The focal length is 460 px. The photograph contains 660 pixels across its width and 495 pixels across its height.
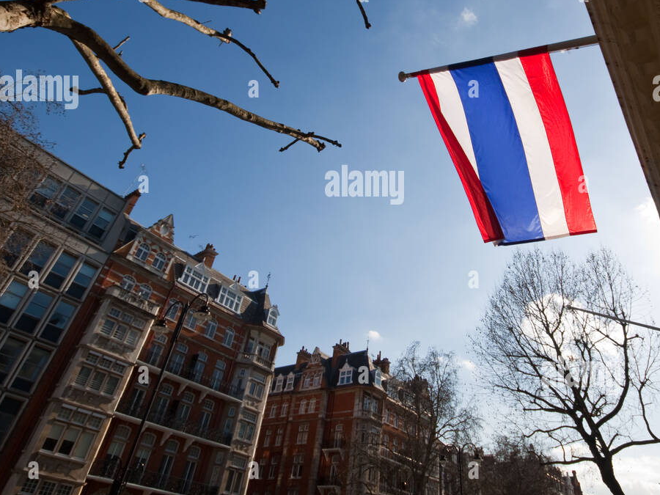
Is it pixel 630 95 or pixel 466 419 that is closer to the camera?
pixel 630 95

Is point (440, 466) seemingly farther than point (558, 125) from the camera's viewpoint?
Yes

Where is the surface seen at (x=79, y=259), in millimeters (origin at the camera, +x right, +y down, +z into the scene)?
(-16399, 722, 32090)

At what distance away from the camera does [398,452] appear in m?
37.5

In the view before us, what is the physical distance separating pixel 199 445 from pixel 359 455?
12.4m

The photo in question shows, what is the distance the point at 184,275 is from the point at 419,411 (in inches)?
836

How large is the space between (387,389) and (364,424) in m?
5.56

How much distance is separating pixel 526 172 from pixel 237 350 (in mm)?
36914

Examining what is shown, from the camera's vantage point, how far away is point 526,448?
24.5 metres

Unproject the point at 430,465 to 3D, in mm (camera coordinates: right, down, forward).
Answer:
(7374, 15600, 33951)

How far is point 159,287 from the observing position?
37.0m

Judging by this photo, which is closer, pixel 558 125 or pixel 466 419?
pixel 558 125

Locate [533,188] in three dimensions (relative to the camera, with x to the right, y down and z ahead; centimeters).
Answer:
(335, -98, 732)

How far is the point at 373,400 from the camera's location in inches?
2085

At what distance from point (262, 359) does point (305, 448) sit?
15.4m

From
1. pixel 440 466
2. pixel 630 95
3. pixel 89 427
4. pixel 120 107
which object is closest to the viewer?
pixel 120 107

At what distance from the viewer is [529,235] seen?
24.0ft

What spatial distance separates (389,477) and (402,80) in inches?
1402

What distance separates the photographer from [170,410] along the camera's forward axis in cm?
3551

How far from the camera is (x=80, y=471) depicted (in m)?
28.9

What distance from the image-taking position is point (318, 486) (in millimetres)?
47133

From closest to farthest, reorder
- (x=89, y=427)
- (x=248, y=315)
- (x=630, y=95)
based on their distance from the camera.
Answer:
(x=630, y=95), (x=89, y=427), (x=248, y=315)

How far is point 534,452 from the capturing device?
74.7 ft
